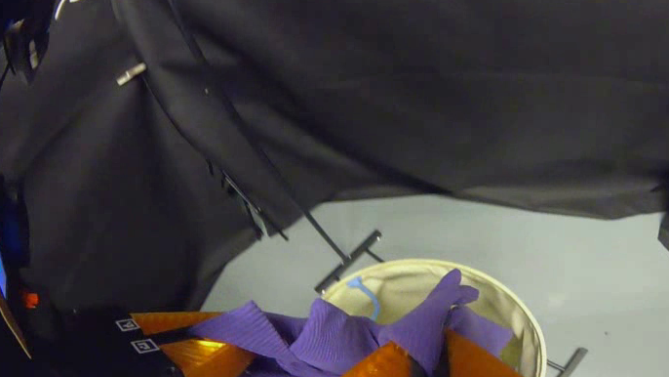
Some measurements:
the spot at [168, 175] depth:
1142 millimeters
the pale grey floor located at [640, 300] depth:
576 millimeters
the spot at [646, 159] depth:
588 millimeters
the spot at [616, 169] depth:
677 millimeters
the spot at [248, 165] depth:
1161 millimeters
the spot at [459, 137] depth:
812 millimeters
the spot at [603, 192] distance to camera:
783 millimeters
lens-to-spot at [494, 214] distance:
1026 millimeters
